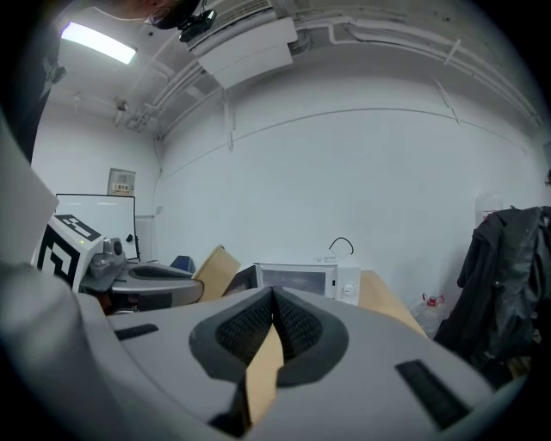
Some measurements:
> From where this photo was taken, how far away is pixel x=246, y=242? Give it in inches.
46.8 in
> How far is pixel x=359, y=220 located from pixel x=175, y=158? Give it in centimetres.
249.9 cm
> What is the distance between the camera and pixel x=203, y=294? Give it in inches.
5.7 in
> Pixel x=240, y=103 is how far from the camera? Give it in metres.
1.218 m
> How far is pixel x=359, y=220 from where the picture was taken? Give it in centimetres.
87.6 cm
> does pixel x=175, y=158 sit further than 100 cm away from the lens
yes
